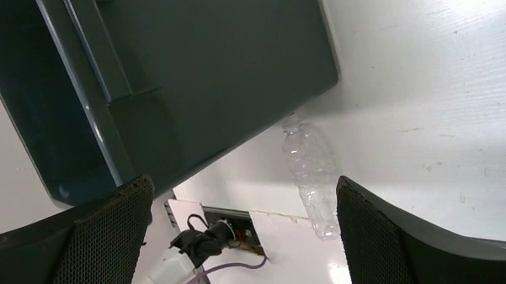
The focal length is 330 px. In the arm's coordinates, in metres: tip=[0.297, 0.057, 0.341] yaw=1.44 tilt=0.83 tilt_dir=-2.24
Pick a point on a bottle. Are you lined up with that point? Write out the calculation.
Bottle: pixel (305, 149)
Going straight down, the gripper lands at: (456, 55)
Offset right in the picture ≈ -0.168 m
Offset up in the picture ≈ -0.173 m
Picture right, in the arm's axes = (cos(yaw), sin(yaw)) = (cos(1.44), sin(1.44)) = (0.130, 0.991)
Picture up, in the arm's axes = (-sin(yaw), cos(yaw)) = (-0.991, 0.130)
Move = offset right · picture right + offset up · picture up = -0.168 · (0.130, 0.991) + (-0.173) · (-0.991, 0.130) = (0.150, -0.189) m
Goal = tip + move = (0.297, 0.057) + (0.150, -0.189) = (0.447, -0.132) m
Distance to move = √(0.150² + (-0.189)²) = 0.241 m
Lined up (within 0.02 m)? 0.241 ≥ 0.02, so no
